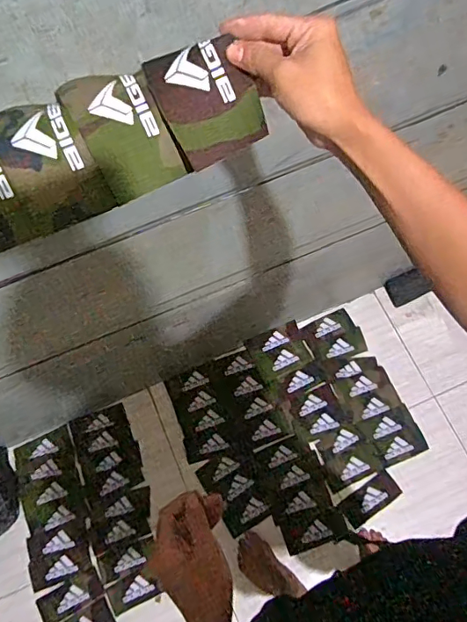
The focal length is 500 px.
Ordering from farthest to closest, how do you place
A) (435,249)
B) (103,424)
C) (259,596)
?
1. (103,424)
2. (259,596)
3. (435,249)

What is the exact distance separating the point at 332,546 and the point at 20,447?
37.43 inches

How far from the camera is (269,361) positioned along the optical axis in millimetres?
1548

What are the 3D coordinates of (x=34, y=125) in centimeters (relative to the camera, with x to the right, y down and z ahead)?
(-17.4, -16.3, 43.7)

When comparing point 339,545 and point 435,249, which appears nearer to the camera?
point 435,249

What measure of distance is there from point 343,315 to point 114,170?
1.25 m

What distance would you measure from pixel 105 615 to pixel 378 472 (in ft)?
2.96

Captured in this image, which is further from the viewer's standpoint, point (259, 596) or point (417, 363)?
point (417, 363)

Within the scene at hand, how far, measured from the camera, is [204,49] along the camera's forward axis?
1.365 ft

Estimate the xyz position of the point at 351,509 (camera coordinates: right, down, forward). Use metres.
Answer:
(0.345, 0.580, 1.441)

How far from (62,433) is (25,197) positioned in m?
1.21

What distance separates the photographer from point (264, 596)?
1.37 metres

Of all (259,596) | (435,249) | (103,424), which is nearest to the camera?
(435,249)

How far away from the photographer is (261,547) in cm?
142.6

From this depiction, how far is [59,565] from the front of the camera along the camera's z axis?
1.44 m

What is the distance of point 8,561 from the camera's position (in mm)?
1402

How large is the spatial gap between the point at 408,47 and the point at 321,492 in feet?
3.93

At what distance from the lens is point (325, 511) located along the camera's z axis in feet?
4.74

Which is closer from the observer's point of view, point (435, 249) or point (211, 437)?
point (435, 249)

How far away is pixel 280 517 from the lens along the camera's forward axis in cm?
144.5

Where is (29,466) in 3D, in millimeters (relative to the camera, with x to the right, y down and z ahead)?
(-603, 462, 1469)

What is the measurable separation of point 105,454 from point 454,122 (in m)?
1.27

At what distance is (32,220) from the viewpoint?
0.44 metres
